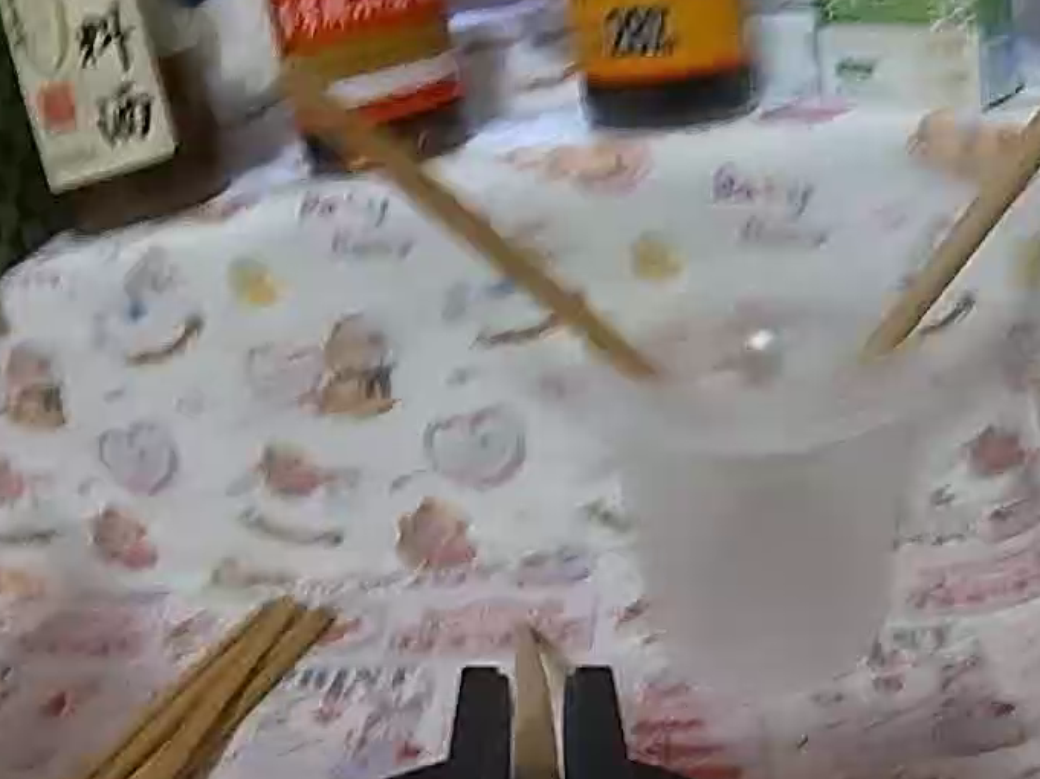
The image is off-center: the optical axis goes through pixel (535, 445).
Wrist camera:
**Question:** Identify the translucent plastic cup and give its position relative to the camera as x, y, z in centimeters, using the axes x right, y down, z forward.
**Answer:** 5.6, 0.3, 22.1

